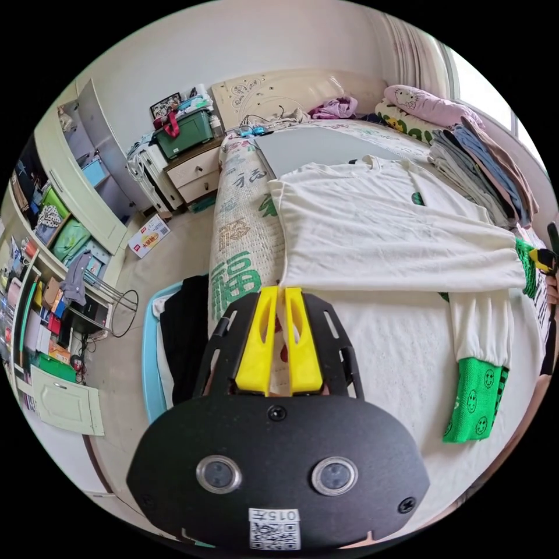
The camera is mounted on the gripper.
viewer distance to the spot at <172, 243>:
123.4 cm
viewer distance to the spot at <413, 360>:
12.8 cm
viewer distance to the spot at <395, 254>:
19.4 cm
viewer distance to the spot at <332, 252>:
21.4 cm
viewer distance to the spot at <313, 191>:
30.2 cm
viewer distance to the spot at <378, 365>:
13.5 cm
